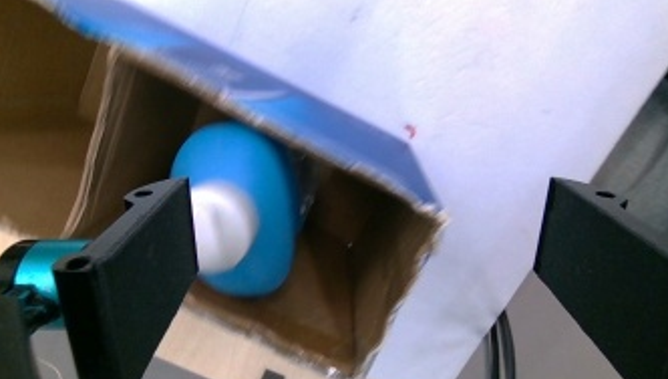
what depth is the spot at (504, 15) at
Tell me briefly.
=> Around 313 mm.
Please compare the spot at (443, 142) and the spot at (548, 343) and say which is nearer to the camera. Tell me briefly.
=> The spot at (443, 142), by the look of it.
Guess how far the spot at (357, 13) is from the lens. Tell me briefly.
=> 316 mm, roughly.
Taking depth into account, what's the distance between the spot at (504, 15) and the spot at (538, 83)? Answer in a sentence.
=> The distance is about 56 mm.
